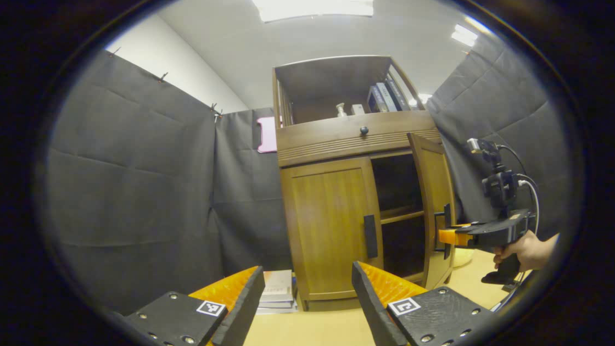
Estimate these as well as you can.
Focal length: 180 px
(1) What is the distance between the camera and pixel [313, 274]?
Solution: 49.5 centimeters or so.
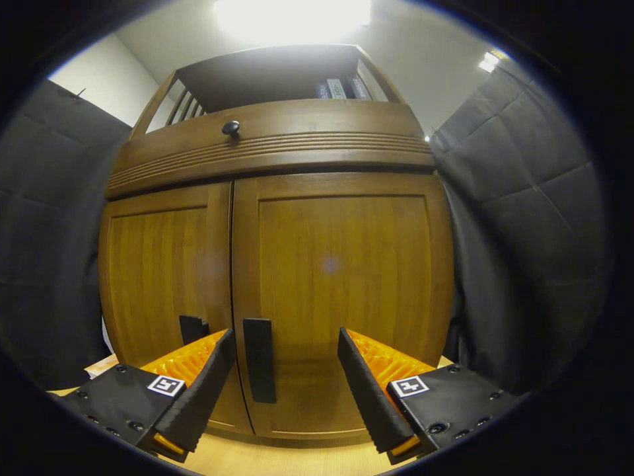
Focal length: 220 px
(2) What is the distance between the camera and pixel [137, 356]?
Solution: 20.3 centimeters or so.
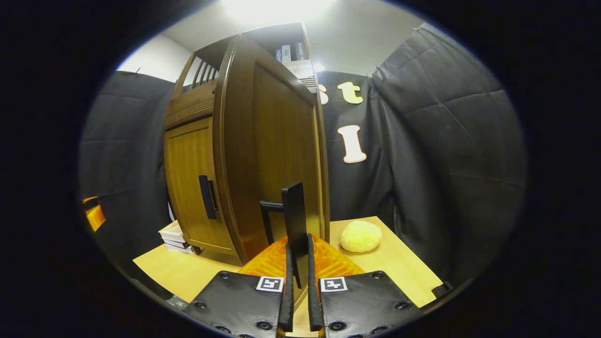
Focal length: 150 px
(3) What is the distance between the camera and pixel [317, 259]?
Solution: 9.0 centimeters or so.
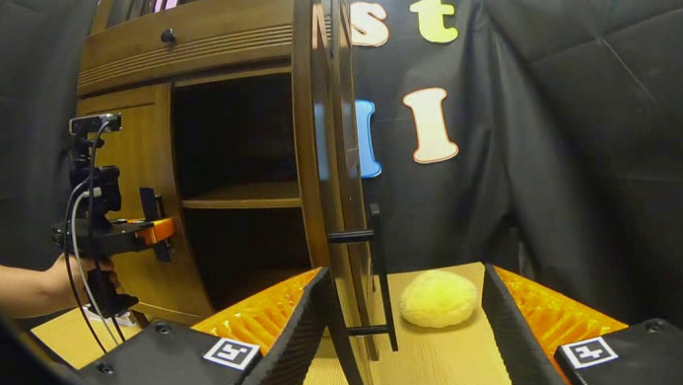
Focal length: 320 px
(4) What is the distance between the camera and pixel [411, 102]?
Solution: 117.4 centimeters or so.
